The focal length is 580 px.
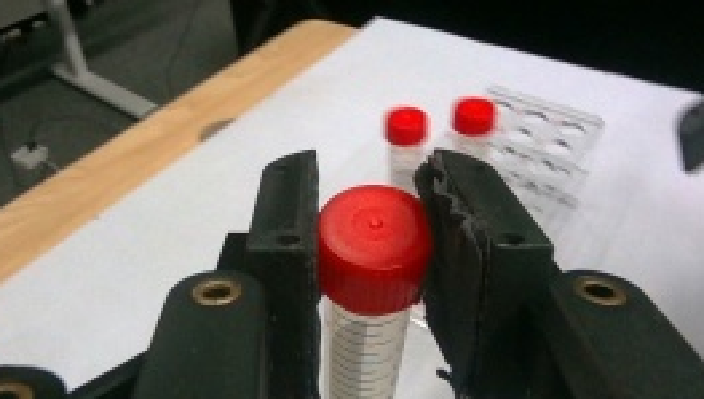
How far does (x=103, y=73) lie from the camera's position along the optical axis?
179.6 cm

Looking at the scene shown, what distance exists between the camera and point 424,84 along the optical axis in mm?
549

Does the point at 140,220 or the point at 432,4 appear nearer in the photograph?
the point at 140,220

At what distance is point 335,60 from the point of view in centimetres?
58.8

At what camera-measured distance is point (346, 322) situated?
0.309 feet

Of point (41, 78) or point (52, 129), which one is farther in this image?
point (41, 78)

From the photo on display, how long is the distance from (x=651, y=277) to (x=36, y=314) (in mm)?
380

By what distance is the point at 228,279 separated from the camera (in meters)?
0.072

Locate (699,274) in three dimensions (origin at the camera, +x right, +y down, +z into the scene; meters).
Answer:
(0.215, 0.046, 0.373)

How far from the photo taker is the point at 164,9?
218.4 cm

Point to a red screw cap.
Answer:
(373, 250)

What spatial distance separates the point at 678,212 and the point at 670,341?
399 mm

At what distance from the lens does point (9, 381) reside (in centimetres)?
5.9

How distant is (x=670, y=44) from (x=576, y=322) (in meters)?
1.036

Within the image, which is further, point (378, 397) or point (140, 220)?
point (140, 220)

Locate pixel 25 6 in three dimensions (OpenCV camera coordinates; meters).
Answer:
(-0.922, -0.544, 1.560)

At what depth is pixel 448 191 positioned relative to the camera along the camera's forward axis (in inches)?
3.55

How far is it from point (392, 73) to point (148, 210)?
0.272 m
